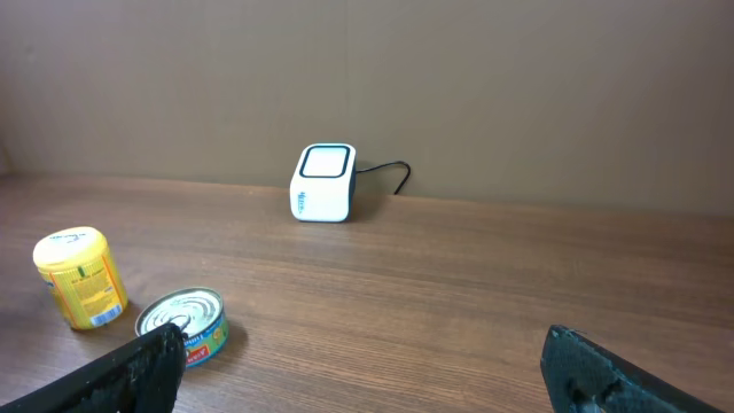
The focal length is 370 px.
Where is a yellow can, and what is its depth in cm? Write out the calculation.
Pixel: (72, 256)
Opposite edges: (60, 231), (106, 323)
Apparent size = √((106 - 60)² + (323 - 231)²) = 103 px
Real size ≈ 10.1 cm
Depth = focal length · real size / apparent size = 370 · 10.1 / 103 = 36.3 cm
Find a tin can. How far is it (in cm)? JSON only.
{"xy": [189, 309], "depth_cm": 34.0}
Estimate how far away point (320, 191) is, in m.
0.54
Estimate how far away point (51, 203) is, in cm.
67.7
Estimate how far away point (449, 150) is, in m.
0.61
